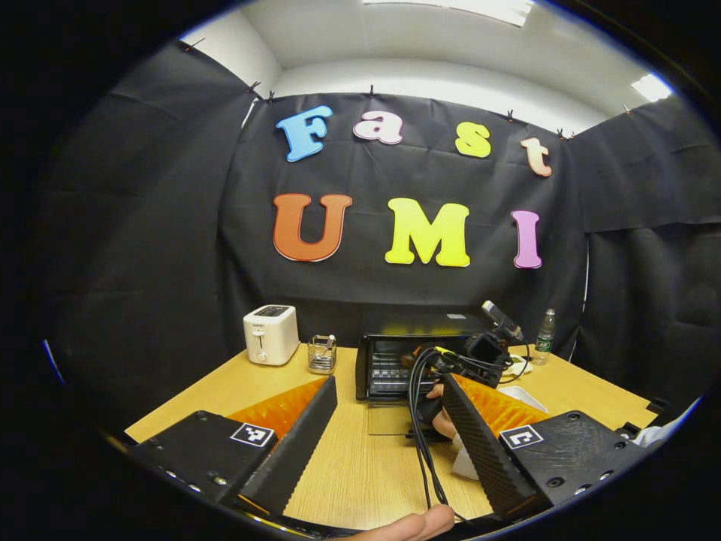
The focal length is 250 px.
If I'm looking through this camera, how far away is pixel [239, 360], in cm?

Looks like 59.0 cm.

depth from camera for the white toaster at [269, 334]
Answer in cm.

57.5 cm.

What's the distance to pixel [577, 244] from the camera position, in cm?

It's about 76.1 cm away.

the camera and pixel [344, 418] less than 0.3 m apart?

No

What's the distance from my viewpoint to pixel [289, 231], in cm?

Its depth is about 86.7 cm.

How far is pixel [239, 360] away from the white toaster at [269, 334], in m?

approx 0.159 m

